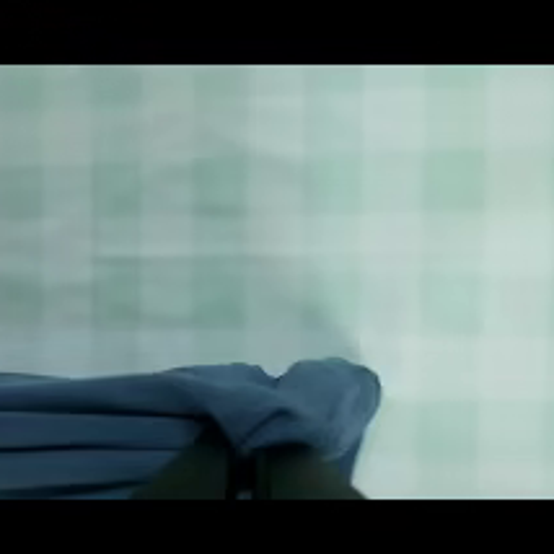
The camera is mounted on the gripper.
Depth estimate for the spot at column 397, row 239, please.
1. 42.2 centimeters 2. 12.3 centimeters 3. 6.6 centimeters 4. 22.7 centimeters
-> 1. 42.2 centimeters
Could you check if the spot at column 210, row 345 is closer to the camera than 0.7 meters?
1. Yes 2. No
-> 1. Yes
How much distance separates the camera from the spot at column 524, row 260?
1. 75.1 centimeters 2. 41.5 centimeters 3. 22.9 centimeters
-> 2. 41.5 centimeters
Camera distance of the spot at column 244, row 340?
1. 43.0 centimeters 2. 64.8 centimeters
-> 1. 43.0 centimeters
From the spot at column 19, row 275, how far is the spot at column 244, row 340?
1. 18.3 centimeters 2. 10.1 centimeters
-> 1. 18.3 centimeters
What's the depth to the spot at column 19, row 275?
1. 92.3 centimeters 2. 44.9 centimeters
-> 2. 44.9 centimeters
